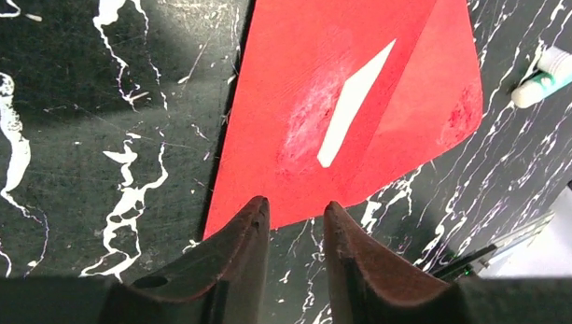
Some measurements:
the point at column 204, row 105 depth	18 cm
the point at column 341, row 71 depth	20 cm
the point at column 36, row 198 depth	16 cm
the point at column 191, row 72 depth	16 cm
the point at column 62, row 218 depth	17 cm
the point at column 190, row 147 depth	19 cm
